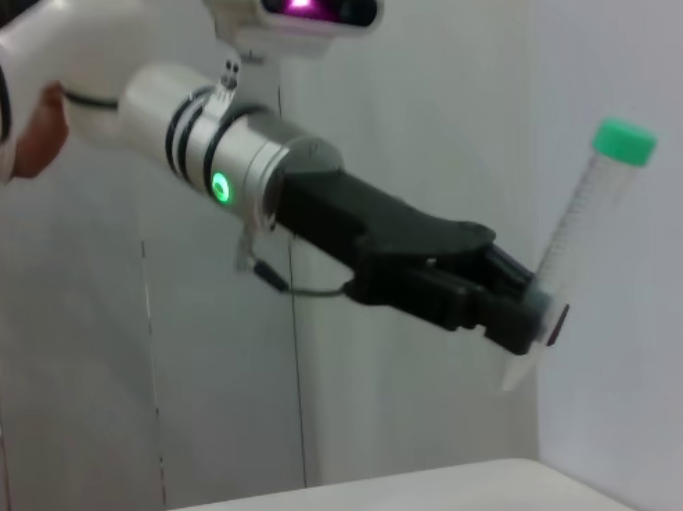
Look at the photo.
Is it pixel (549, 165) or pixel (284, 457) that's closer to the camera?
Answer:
Pixel (549, 165)
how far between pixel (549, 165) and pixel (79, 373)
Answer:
Approx. 162 centimetres
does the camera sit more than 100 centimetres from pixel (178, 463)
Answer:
Yes
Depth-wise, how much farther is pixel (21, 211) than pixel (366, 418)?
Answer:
Approx. 41 centimetres
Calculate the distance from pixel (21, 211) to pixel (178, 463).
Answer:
Approx. 76 centimetres
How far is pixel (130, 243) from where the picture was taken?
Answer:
Approx. 216 centimetres
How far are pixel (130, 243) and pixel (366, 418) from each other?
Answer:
Approx. 83 centimetres
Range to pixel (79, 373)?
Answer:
Approx. 217 centimetres
